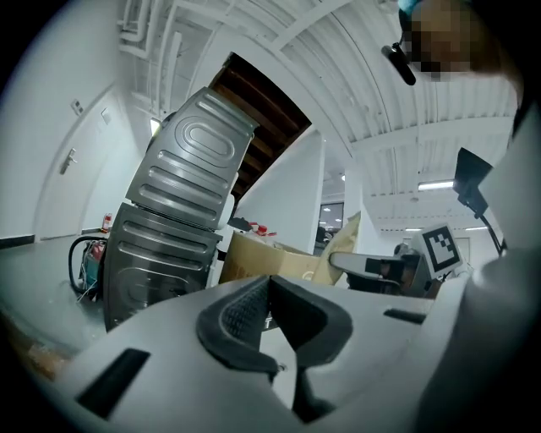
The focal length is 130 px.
pixel of the ribbed metal machine: x=177, y=227
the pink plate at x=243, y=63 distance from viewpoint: No pink plate visible
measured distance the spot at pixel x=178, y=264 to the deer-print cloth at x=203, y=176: Not found
the spot at pixel x=296, y=236 observed depth: 126.0 centimeters
